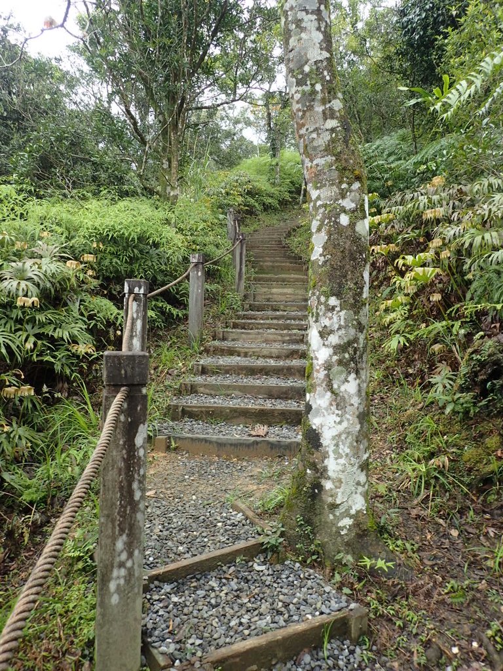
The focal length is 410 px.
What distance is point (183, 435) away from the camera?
370 cm

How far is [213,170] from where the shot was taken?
1344 cm

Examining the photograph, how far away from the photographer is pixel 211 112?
9.41 m

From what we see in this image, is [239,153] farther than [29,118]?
Yes

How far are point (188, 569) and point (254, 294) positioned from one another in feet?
17.5

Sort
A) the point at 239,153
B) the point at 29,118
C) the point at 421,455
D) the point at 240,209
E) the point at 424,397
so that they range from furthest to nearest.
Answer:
the point at 239,153, the point at 240,209, the point at 29,118, the point at 424,397, the point at 421,455

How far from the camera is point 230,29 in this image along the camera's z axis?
7.56 m

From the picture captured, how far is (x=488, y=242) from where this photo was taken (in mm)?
3463

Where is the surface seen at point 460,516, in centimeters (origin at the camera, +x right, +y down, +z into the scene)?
(135, 117, 263)

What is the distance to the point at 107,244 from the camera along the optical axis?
16.1 ft

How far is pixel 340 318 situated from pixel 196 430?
2150 millimetres

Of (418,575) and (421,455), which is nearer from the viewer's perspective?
(418,575)

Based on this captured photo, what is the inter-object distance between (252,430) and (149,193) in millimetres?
6046

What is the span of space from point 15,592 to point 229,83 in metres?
8.86

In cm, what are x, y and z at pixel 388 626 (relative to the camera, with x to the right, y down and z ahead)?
(67, 142, 199)

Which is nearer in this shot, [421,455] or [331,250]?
[331,250]

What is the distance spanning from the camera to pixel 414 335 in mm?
4055

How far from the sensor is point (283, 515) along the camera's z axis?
7.98ft

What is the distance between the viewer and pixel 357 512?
2293 mm

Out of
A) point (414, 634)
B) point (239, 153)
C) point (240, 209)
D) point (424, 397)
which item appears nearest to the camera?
point (414, 634)

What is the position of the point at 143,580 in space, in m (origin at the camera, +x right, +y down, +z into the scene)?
(-0.55, 1.26, 2.09)

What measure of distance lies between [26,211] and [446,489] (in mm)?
5393

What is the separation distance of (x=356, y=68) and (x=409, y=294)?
9201 mm
